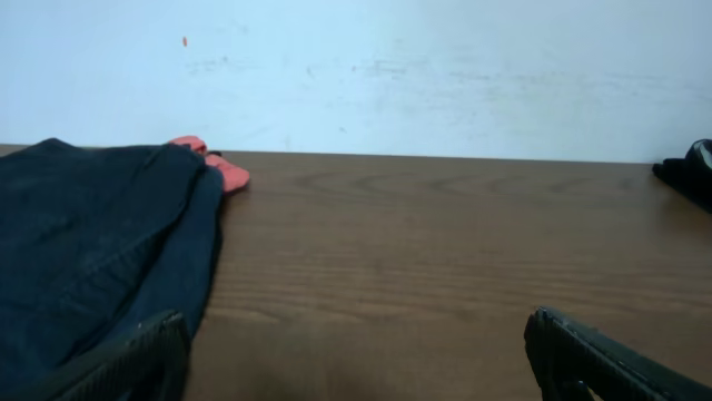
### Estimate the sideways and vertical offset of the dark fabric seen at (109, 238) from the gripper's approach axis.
223 millimeters to the left, then 98 millimeters down

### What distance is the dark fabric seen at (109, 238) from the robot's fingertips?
315 millimeters

